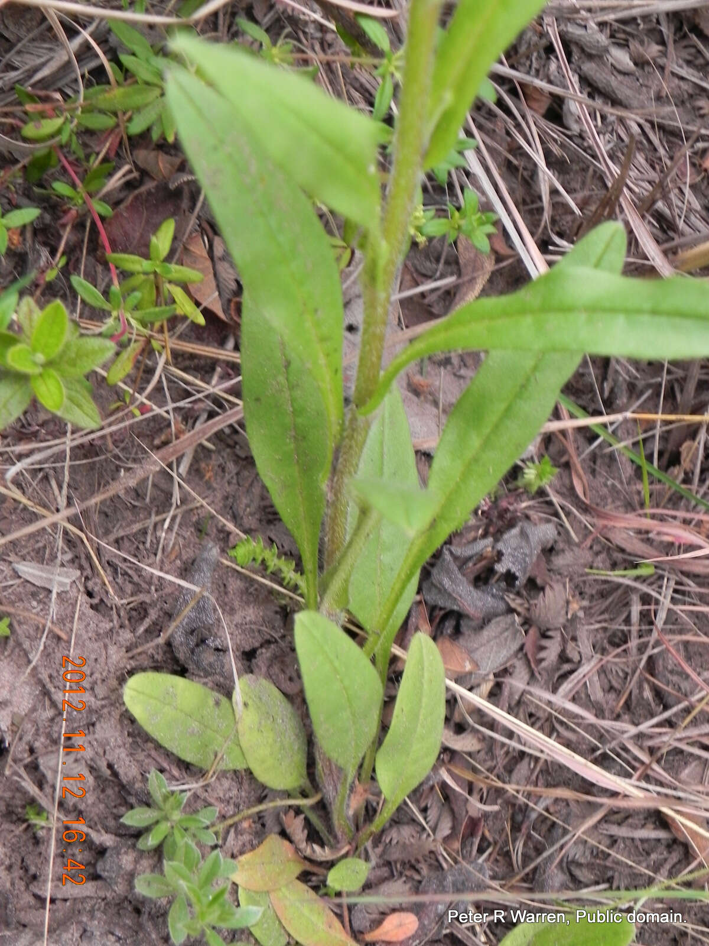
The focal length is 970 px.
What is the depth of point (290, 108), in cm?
16.0
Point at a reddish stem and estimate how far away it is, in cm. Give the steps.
Position in the image: (100, 234)
Edge pixels: (55, 145), (127, 330)
Size in the image = sqrt((127 - 55)**2 + (330 - 145)**2) = 199 px
True size ~ 5.2 cm
Depth = focal length * true size / size in the image = 970 * 5.2 / 199 = 25.3 cm
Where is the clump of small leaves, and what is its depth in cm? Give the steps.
Position in the image: (143, 295)
Edge pixels: (107, 381), (173, 220)
Size in the image = sqrt((173 - 107)**2 + (381 - 220)**2) = 174 px
True size ~ 4.4 cm
Depth = focal length * true size / size in the image = 970 * 4.4 / 174 = 24.5 cm
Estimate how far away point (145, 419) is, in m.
0.265
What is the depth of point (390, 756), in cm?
24.8
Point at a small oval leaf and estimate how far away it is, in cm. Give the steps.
Position in the image: (414, 723)
Edge pixels: (392, 810), (429, 638)
Size in the image = sqrt((429 - 392)**2 + (810 - 638)**2) = 176 px
True size ~ 4.5 cm
Depth = focal length * true size / size in the image = 970 * 4.5 / 176 = 24.8 cm
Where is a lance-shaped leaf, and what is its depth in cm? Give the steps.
Position in the image: (273, 305)
Edge pixels: (201, 83), (315, 597)
Size in the image = sqrt((315 - 201)**2 + (597 - 83)**2) = 526 px
True size ~ 10.8 cm
Depth = focal length * true size / size in the image = 970 * 10.8 / 526 = 19.9 cm
